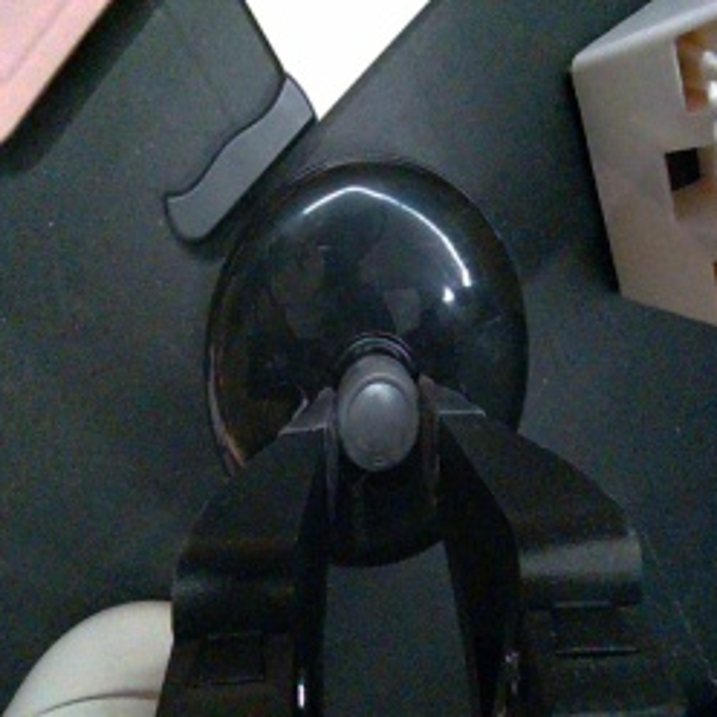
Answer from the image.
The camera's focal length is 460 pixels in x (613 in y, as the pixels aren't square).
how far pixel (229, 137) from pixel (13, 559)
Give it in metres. 0.140 metres
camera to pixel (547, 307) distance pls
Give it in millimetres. 177 millimetres
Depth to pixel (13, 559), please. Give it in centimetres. 16.5 centimetres
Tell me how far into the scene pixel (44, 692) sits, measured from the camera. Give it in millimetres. 155 millimetres
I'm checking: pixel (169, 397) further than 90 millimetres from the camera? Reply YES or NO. YES
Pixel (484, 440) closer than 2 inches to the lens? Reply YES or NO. NO
